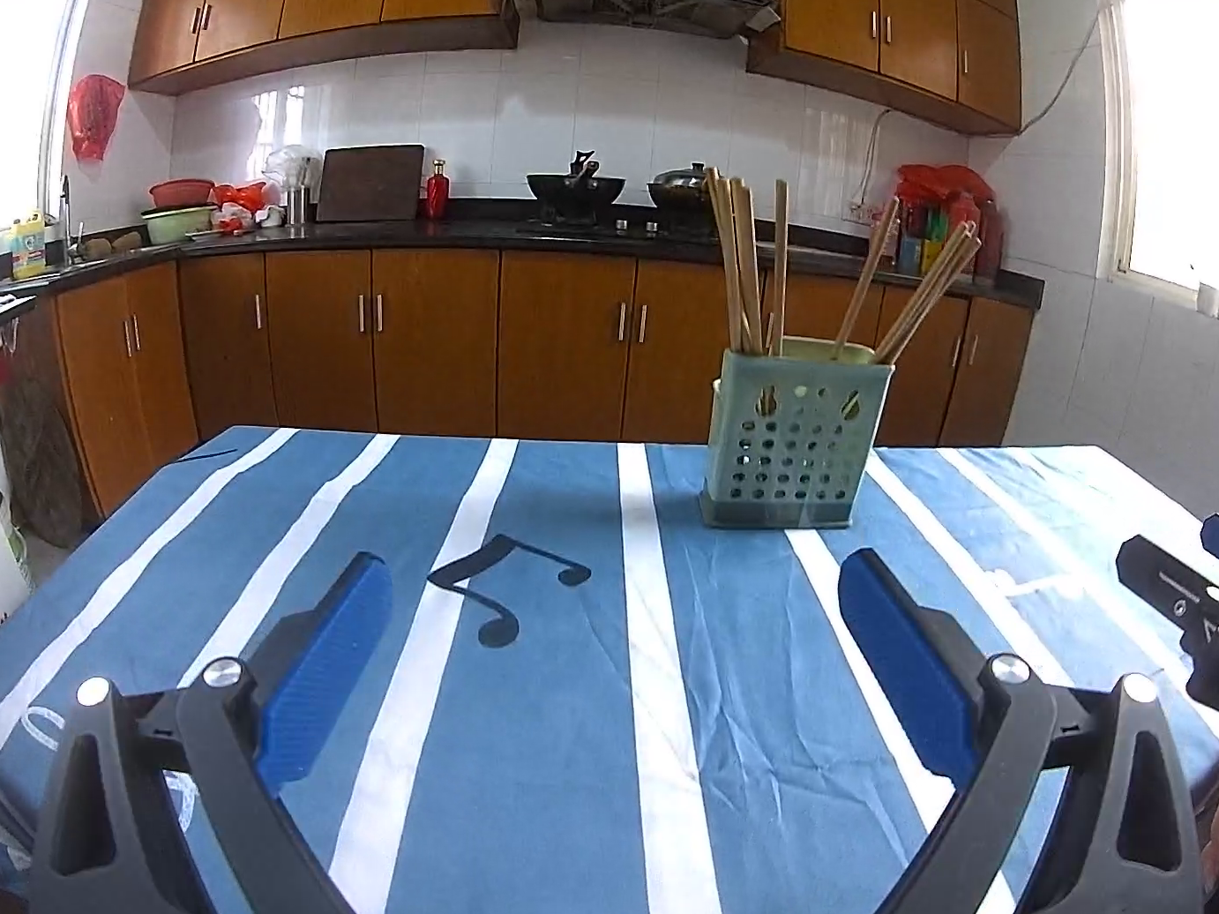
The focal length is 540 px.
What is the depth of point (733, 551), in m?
0.388
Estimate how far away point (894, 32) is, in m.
1.399
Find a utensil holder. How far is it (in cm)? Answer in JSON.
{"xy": [797, 419], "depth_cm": 38.6}
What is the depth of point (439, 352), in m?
1.507
